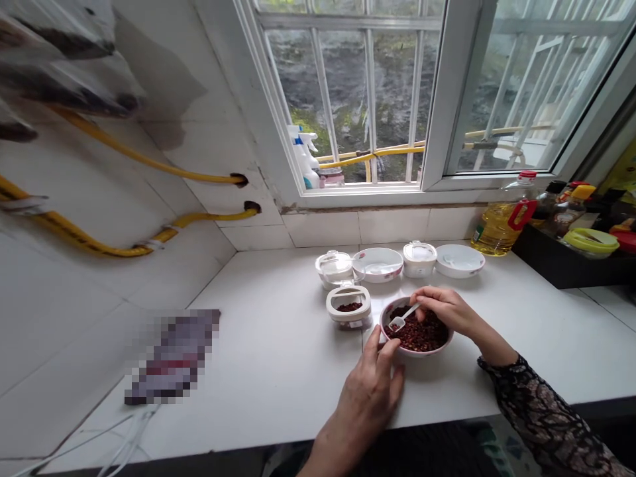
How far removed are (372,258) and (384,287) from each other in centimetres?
9.9

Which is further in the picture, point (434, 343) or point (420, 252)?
point (420, 252)

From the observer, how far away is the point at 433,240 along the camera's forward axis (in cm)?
57.3

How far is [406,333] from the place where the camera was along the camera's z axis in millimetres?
318

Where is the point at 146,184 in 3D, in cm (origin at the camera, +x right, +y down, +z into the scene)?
(-30.3, -13.4, 50.8)

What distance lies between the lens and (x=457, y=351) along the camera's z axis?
274 mm

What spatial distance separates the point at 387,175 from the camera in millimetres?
7147

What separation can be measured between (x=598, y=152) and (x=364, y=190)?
61.1cm

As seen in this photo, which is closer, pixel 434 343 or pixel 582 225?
pixel 434 343

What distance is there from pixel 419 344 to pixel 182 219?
0.561 meters

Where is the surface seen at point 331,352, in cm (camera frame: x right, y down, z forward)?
(2.3, 25.0, 35.1)

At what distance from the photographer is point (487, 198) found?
1.577 feet

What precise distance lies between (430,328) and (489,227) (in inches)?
14.67

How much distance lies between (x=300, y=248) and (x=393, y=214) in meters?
0.312

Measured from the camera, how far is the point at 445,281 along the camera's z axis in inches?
17.09

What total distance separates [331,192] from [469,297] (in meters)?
0.487

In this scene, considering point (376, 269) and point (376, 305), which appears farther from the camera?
point (376, 269)

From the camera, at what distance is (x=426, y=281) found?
0.457 m

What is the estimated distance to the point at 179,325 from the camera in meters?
0.424

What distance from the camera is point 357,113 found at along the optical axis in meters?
7.232

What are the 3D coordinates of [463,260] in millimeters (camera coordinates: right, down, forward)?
(357, 73, 445)
